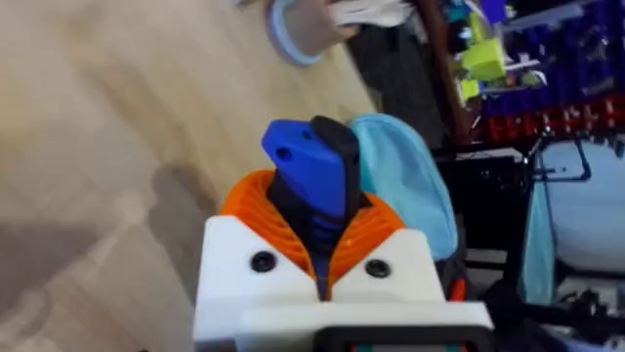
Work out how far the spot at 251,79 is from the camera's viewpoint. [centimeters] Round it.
approx. 34 cm
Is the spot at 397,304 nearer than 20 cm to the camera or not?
yes
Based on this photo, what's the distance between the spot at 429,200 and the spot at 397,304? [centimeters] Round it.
approx. 36 cm
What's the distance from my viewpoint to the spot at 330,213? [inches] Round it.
approx. 7 in
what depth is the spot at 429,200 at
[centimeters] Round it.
approx. 45 cm
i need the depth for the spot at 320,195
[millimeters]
approx. 165 mm
